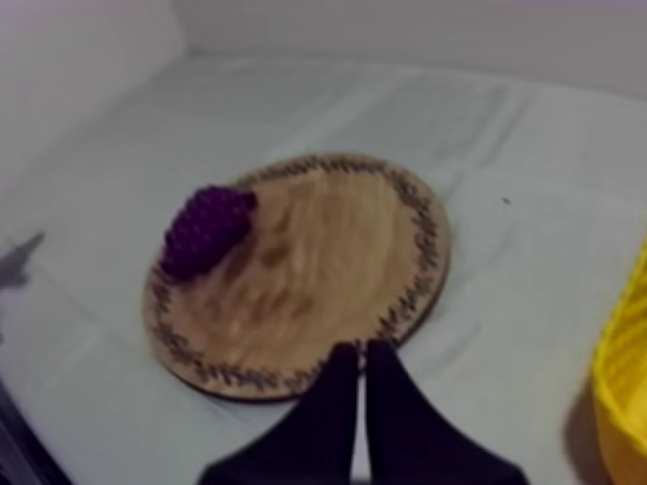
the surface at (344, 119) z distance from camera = 65.0 cm
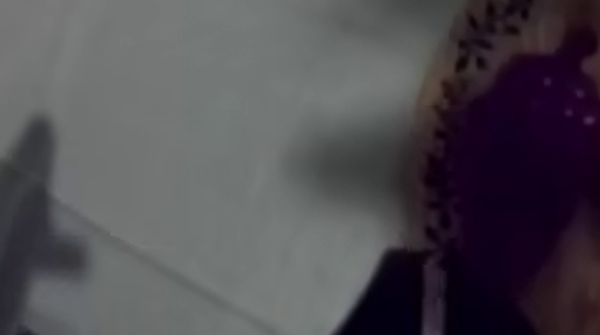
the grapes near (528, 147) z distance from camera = 35.0 cm
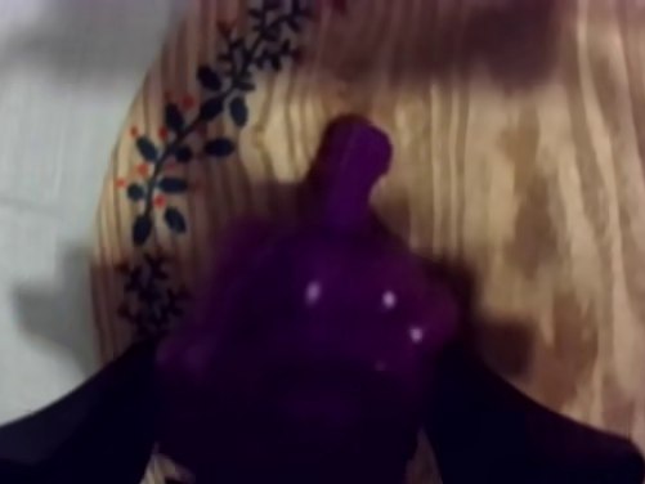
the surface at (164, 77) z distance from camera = 12.3 cm
